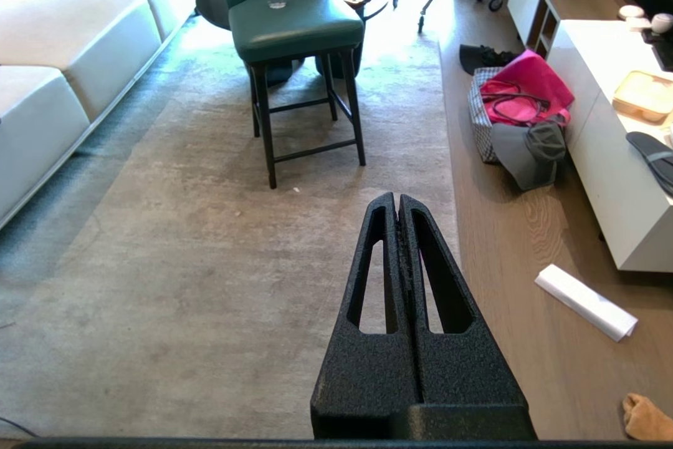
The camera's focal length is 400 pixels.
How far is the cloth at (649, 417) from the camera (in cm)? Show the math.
Actual size ≈ 12.0 cm
Opposite edges: (623, 417), (669, 417)
Size in pixels = 669 − 623 = 46 px
Distance = focal length × actual size ÷ size in pixels = 400 × 12.0 ÷ 46 = 104.3 cm
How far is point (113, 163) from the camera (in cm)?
178.6
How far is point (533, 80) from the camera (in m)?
1.786
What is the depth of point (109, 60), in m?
1.777
